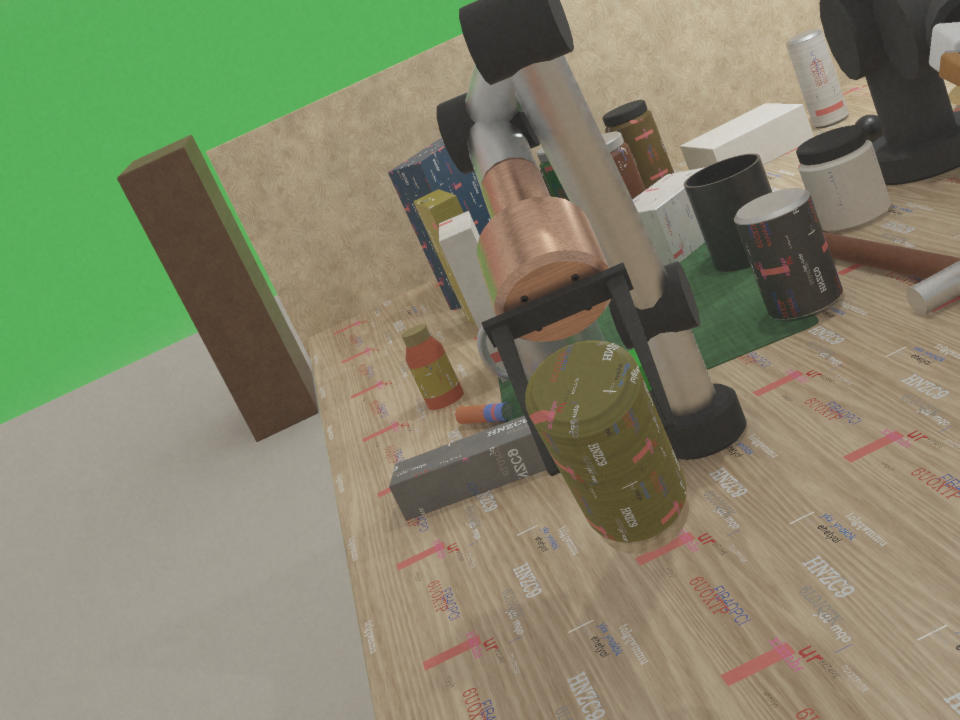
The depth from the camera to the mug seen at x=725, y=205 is 1.33m.
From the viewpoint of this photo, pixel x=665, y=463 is 0.66m away.
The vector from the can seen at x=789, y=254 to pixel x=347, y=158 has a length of 0.89m.
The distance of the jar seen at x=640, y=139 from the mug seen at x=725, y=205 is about 0.47m.
